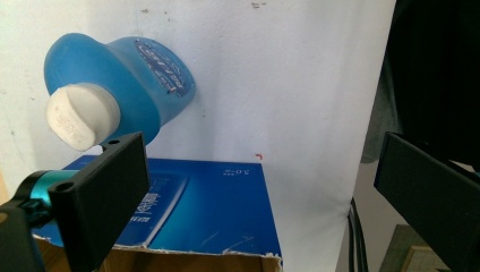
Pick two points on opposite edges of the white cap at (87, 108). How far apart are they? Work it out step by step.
Physical size ≈ 3.2 cm
Endpoints: (59, 136), (106, 90)
Size in the image = sqrt((106 - 59)^2 + (136 - 90)^2) = 66 px
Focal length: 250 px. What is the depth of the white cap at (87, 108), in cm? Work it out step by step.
Depth = focal length * physical size / size in the image = 250 * 3.2 / 66 = 12.1 cm
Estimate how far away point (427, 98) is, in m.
0.36
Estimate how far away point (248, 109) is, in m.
0.32
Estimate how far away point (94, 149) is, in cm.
33.2
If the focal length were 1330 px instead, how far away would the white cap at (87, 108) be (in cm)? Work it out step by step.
Depth = focal length * physical size / size in the image = 1330 * 3.2 / 66 = 64.5 cm
